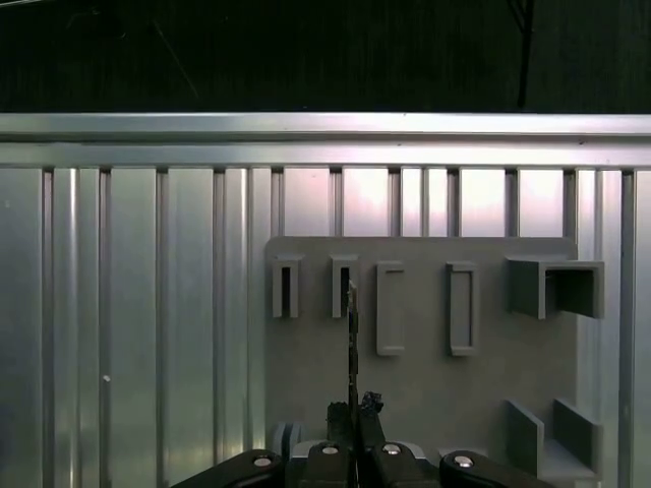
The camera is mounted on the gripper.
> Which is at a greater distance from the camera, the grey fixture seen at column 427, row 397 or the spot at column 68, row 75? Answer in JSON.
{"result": "spot at column 68, row 75"}
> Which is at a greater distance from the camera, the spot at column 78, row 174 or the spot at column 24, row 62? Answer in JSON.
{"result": "spot at column 24, row 62"}
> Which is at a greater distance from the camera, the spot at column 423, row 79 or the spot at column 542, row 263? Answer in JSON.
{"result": "spot at column 423, row 79"}
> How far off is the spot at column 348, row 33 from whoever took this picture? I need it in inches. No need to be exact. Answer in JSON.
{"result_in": 42}
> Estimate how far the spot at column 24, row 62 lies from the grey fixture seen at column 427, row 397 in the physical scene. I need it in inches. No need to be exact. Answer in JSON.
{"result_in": 52}
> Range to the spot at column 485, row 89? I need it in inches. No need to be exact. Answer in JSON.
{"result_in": 41}
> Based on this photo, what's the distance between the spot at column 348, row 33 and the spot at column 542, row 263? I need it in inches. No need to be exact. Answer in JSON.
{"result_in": 40}
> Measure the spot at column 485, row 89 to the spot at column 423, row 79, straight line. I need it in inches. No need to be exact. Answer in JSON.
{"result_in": 7}
